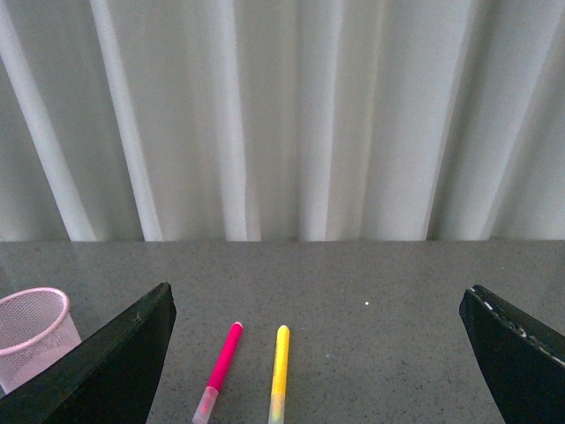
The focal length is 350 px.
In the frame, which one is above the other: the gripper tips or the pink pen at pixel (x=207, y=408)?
In the frame, the gripper tips are above the pink pen at pixel (x=207, y=408).

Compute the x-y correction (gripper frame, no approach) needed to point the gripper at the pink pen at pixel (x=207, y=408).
Shift 8.6 centimeters to the left and 28.1 centimeters down.

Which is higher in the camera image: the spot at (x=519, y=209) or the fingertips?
The spot at (x=519, y=209) is higher in the camera image.

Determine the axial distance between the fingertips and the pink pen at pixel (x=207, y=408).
Around 13.5 centimeters to go.

